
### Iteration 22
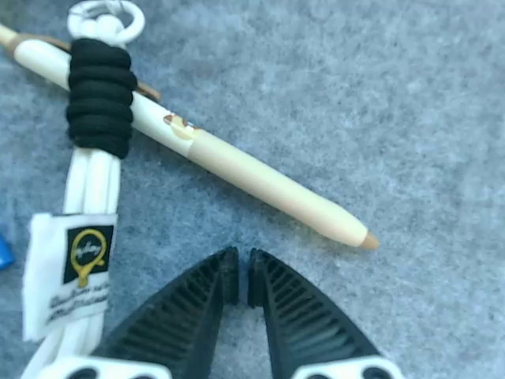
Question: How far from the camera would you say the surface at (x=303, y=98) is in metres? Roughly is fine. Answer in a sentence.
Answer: The camera sees the surface at (x=303, y=98) at a depth of 0.12 meters.

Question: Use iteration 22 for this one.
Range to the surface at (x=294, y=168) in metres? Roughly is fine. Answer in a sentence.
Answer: From where the picture was taken, the surface at (x=294, y=168) is about 0.12 meters away.


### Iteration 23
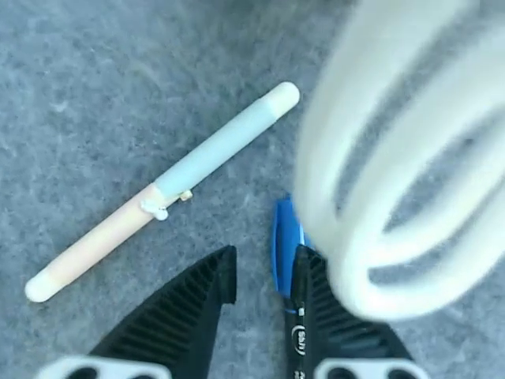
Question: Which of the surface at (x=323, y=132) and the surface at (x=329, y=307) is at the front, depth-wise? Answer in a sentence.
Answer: Checking the surface at (x=323, y=132) against the surface at (x=329, y=307), the one with less depth is the surface at (x=329, y=307).

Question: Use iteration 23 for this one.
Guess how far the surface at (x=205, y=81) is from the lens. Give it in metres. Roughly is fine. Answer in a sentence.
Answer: The camera is separated from the surface at (x=205, y=81) by 0.16 meters.

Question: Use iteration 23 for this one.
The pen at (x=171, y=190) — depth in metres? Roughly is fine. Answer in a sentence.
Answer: Seen from the camera, the pen at (x=171, y=190) lies at a depth of 0.15 meters.


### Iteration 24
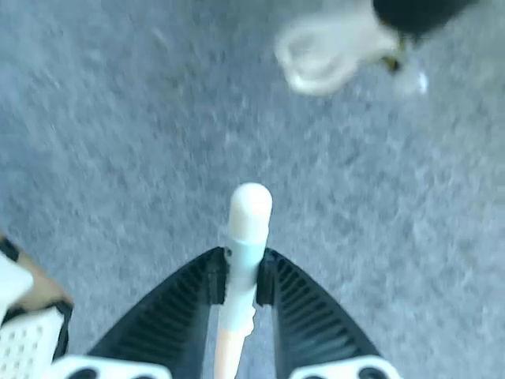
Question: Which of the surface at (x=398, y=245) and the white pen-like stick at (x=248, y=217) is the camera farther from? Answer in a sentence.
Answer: Out of the surface at (x=398, y=245) and the white pen-like stick at (x=248, y=217), the one further from the camera is the surface at (x=398, y=245).

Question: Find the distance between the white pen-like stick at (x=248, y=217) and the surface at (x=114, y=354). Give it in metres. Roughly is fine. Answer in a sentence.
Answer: A string stretched from the white pen-like stick at (x=248, y=217) to the surface at (x=114, y=354) would measure 0.05 meters.

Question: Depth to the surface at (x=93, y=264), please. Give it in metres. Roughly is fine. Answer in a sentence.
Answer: From the viewpoint of this photo, the surface at (x=93, y=264) is 0.24 meters away.


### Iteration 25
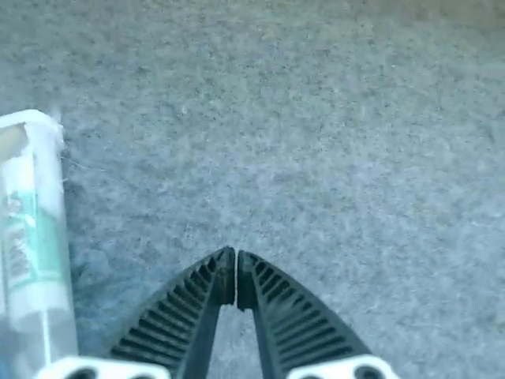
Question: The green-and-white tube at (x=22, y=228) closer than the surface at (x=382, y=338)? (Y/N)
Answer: Y

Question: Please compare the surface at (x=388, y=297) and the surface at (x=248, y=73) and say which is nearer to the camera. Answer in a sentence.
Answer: Of the surface at (x=388, y=297) and the surface at (x=248, y=73), the one in front from the camera's view is the surface at (x=388, y=297).

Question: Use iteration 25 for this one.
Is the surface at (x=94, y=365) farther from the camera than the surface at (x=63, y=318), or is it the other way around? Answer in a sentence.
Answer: Of the surface at (x=94, y=365) and the surface at (x=63, y=318), the one sitting further away is the surface at (x=63, y=318).

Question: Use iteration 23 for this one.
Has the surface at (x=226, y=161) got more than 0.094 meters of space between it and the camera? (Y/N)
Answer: Y

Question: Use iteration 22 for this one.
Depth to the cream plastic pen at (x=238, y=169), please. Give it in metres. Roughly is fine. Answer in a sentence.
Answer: The picture puts the cream plastic pen at (x=238, y=169) at a depth of 0.11 meters.

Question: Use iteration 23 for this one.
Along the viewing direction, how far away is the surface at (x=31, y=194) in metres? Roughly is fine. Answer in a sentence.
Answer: In camera coordinates, the surface at (x=31, y=194) has a depth of 0.16 meters.

